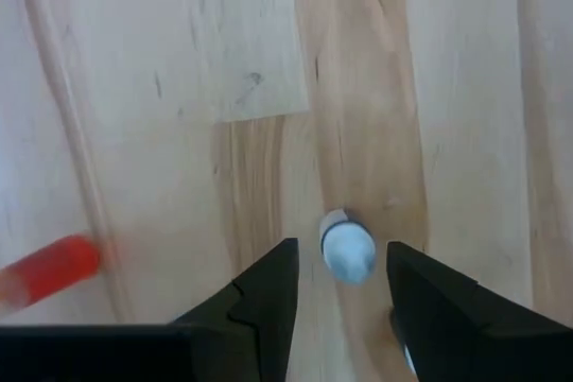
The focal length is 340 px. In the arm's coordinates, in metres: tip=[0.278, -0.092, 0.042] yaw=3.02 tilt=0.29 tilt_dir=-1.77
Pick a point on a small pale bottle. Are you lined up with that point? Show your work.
Small pale bottle: pixel (347, 246)
Where the gripper would land: (344, 254)
Error right in the picture ≈ 0.001 m
Error up in the picture ≈ 0.002 m
Picture right, in the arm's axes = (cos(yaw), sin(yaw)) = (cos(3.02), sin(3.02)) = (-0.993, 0.121)
Picture up, in the arm's axes = (-sin(yaw), cos(yaw)) = (-0.121, -0.993)
Move = error right * picture right + error up * picture up = 0.001 * (-0.993, 0.121) + 0.002 * (-0.121, -0.993) = (-0.001, -0.002) m
New position = tip + move = (0.278, -0.092) + (-0.001, -0.002) = (0.277, -0.094) m
Length of the move = sqrt((-0.001)^2 + (-0.002)^2) = 0.002 m
Lined up (within 0.02 m)? 0.002 < 0.02, so yes
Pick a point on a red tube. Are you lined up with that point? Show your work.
Red tube: pixel (44, 270)
Where the gripper would land: (344, 254)
Error right in the picture ≈ -0.109 m
Error up in the picture ≈ -0.009 m
Picture right, in the arm's axes = (cos(yaw), sin(yaw)) = (cos(3.02), sin(3.02)) = (-0.993, 0.121)
Picture up, in the arm's axes = (-sin(yaw), cos(yaw)) = (-0.121, -0.993)
Move = error right * picture right + error up * picture up = -0.109 * (-0.993, 0.121) + (-0.009) * (-0.121, -0.993) = (0.109, -0.004) m
New position = tip + move = (0.278, -0.092) + (0.109, -0.004) = (0.387, -0.096) m
Length of the move = sqrt(0.109^2 + (-0.004)^2) = 0.109 m
Lined up (within 0.02 m)? 0.109 >= 0.02, so no
